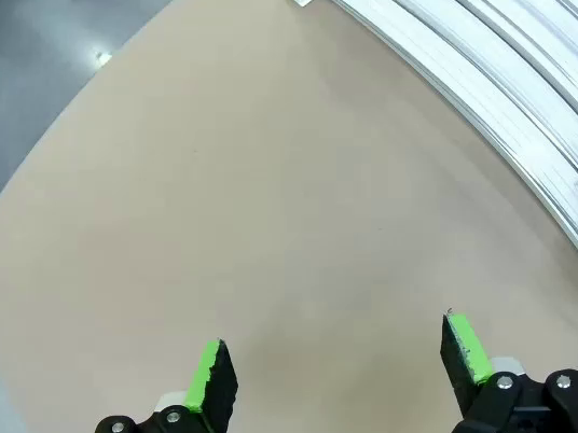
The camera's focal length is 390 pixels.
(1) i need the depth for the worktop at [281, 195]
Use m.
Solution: 0.258 meters
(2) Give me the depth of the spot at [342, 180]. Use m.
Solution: 0.250 meters
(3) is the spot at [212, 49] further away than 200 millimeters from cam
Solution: yes
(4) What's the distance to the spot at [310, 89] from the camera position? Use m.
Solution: 0.262 meters
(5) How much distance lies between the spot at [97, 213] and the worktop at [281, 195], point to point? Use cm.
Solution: 15.6 centimeters
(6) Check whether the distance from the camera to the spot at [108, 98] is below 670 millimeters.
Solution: yes
